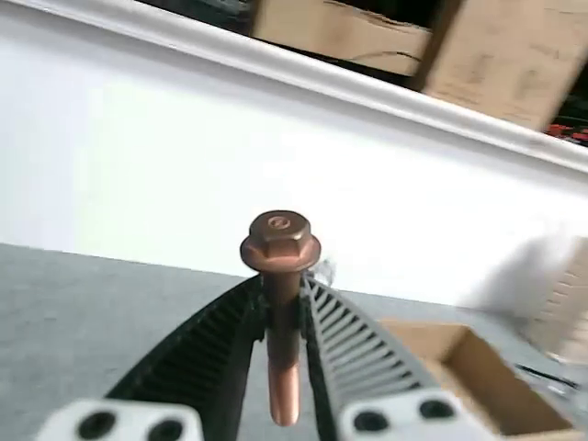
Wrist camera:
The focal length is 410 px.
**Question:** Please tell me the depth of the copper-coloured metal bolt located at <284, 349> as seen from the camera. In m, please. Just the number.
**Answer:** 0.133

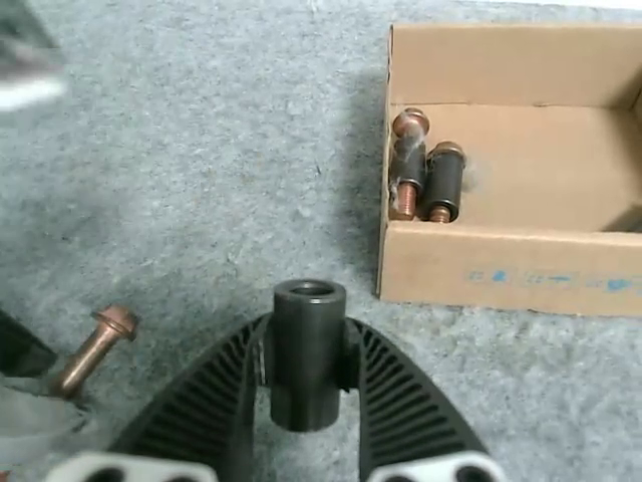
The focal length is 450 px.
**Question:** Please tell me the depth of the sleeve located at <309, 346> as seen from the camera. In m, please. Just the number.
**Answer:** 0.114

